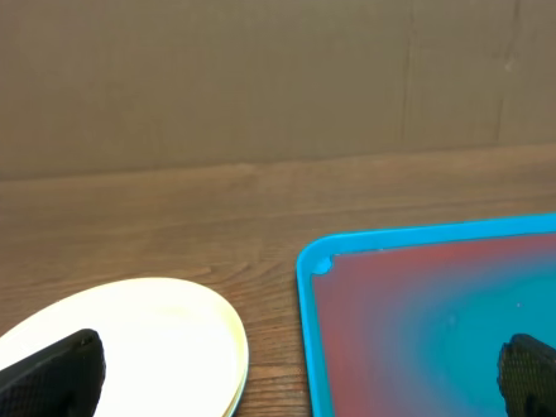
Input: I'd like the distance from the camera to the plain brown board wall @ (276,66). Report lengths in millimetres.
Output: It's about 563mm away.
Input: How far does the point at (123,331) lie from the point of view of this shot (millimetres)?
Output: Roughly 329mm.
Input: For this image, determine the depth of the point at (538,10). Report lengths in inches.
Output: 20.5in from the camera.
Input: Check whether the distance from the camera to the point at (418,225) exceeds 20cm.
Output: yes
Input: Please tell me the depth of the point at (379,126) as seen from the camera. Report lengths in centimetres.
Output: Approximately 60.0cm.
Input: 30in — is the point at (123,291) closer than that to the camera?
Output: yes
